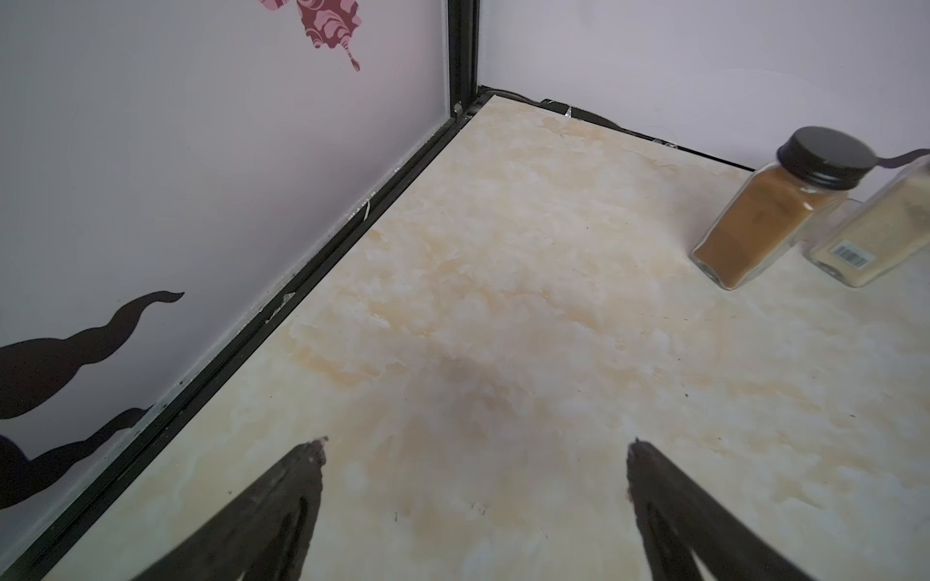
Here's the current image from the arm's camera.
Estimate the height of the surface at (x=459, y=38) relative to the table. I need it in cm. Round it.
It's 5 cm up.
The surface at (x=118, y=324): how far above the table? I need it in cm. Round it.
Its height is 2 cm.
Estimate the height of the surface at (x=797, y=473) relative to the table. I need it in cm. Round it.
Its height is 0 cm.
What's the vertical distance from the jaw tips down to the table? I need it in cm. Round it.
The drop is 10 cm.
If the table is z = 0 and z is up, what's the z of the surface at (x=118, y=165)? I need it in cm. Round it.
It's 9 cm up.
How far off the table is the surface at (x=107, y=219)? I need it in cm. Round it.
Its height is 7 cm.
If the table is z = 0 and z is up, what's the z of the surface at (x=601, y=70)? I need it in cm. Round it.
It's 4 cm up.
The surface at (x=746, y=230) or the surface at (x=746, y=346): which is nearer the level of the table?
It's the surface at (x=746, y=346).
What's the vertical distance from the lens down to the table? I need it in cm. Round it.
It's 21 cm up.
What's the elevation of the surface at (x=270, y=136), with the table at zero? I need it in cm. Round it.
It's 6 cm up.
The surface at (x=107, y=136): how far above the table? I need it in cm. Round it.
It's 11 cm up.
